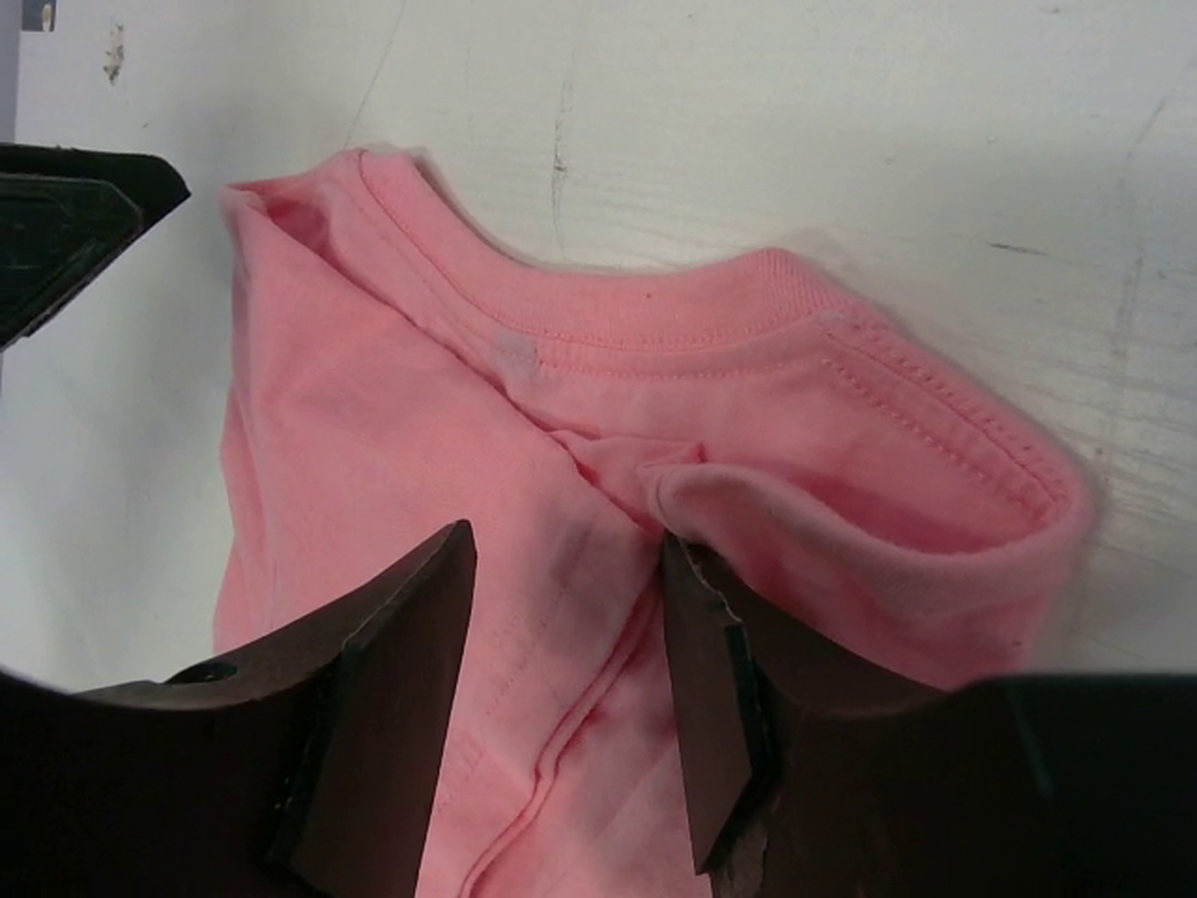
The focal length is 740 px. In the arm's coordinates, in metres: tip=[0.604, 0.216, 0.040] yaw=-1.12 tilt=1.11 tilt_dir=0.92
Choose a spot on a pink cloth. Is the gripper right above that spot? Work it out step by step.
Pink cloth: at (425, 382)
Where the gripper would land: (588, 540)
Error right in the image ≈ -0.060 m
Error up in the image ≈ 0.039 m
Image right, in the arm's axes = (cos(yaw), sin(yaw)) = (cos(-1.12), sin(-1.12)) = (0.436, -0.900)
Image up, in the arm's axes = (-sin(yaw), cos(yaw)) = (0.900, 0.436)
Move = error right × image right + error up × image up = -0.060 × (0.436, -0.900) + 0.039 × (0.900, 0.436) = (0.009, 0.071) m
Target = tip + move = (0.604, 0.216) + (0.009, 0.071) = (0.613, 0.287) m
Length of the move = √(0.009² + 0.071²) = 0.072 m
Lined up (within 0.02 m)? 0.072 ≥ 0.02, so no
